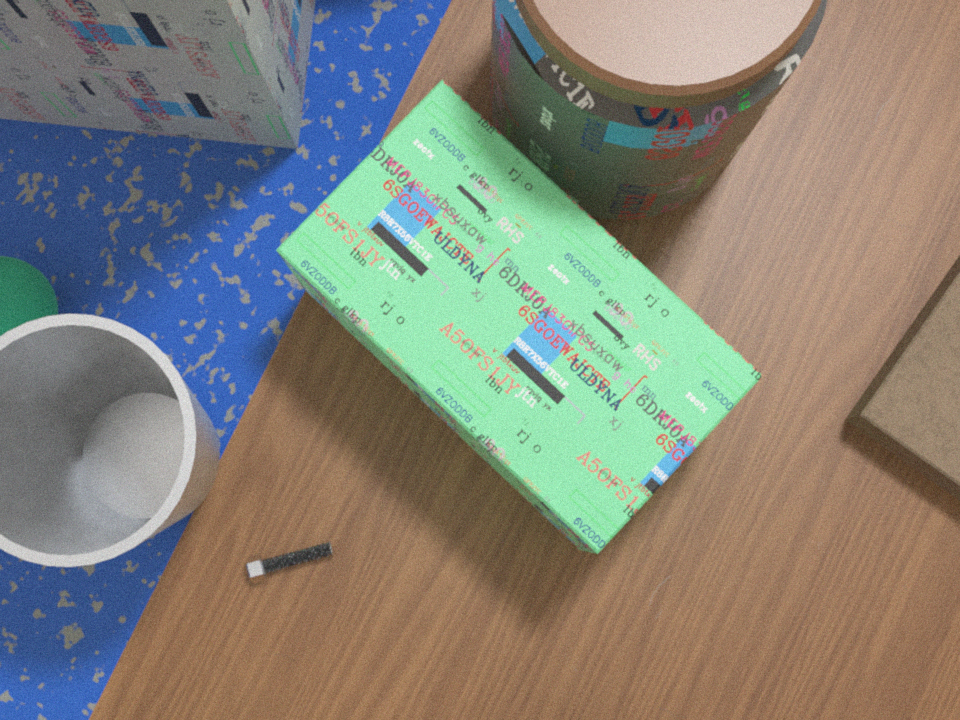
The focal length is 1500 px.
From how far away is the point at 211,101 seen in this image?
1.487 ft

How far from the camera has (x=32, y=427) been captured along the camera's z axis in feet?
1.458

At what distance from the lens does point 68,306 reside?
49.7 centimetres

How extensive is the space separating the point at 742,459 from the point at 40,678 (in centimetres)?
23.8

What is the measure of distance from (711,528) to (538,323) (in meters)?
0.111

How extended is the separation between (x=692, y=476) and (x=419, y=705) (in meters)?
0.115

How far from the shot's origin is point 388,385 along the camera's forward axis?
493mm

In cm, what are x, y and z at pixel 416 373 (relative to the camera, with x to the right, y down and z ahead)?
(-1.8, 0.4, 41.9)

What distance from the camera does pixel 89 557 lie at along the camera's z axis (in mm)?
392

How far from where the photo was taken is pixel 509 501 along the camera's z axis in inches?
19.25

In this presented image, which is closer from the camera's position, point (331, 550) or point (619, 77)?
point (619, 77)

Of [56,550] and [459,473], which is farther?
[459,473]

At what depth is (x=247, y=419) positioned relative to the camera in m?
0.492

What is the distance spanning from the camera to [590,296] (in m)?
0.422

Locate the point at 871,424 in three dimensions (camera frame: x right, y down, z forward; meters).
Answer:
(0.124, 0.020, 0.473)

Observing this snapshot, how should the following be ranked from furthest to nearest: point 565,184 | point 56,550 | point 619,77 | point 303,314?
point 303,314 > point 565,184 > point 56,550 > point 619,77

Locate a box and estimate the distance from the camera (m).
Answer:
(517, 318), 0.421 m

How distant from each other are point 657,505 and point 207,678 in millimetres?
156
